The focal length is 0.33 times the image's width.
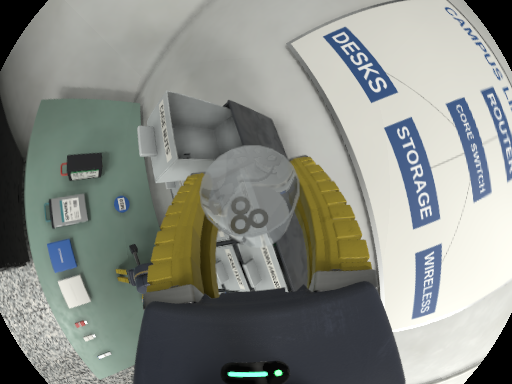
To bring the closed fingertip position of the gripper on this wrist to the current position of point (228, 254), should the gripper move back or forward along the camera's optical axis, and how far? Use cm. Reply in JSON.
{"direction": "forward", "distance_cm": 12.0}

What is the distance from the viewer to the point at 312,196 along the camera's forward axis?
3.68 inches

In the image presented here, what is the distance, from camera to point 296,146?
1.045 ft

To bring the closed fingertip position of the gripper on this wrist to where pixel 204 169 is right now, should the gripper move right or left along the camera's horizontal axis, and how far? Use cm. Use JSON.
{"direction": "left", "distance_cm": 6.0}

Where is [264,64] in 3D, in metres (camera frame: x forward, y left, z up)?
(0.326, -0.020, 0.303)

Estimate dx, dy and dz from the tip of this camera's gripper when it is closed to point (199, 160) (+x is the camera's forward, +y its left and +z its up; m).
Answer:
(0.019, 0.054, 0.029)

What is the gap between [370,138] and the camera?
232 mm

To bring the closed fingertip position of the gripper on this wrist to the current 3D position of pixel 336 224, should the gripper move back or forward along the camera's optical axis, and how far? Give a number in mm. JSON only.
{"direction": "back", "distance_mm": 75}

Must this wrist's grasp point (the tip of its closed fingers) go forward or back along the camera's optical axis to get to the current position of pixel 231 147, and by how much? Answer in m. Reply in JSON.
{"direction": "forward", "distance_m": 0.120}

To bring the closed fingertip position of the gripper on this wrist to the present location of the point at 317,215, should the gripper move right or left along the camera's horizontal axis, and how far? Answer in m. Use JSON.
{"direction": "right", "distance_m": 0.034}

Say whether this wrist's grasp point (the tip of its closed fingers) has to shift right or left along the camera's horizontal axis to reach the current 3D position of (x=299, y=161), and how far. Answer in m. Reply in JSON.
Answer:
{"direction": "right", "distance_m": 0.037}

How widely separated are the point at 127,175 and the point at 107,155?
136 millimetres

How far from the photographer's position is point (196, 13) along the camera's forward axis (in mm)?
442

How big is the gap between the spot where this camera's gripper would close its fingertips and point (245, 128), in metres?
0.128

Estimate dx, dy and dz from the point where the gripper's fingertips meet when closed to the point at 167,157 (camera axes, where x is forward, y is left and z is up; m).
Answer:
(0.007, 0.086, 0.032)

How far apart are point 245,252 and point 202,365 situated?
0.721ft

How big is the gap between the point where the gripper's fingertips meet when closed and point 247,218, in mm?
35

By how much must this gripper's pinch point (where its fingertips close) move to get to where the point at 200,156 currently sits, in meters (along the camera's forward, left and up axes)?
(0.099, 0.081, 0.051)

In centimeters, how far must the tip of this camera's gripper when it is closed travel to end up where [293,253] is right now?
14.0

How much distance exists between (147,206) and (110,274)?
337 millimetres
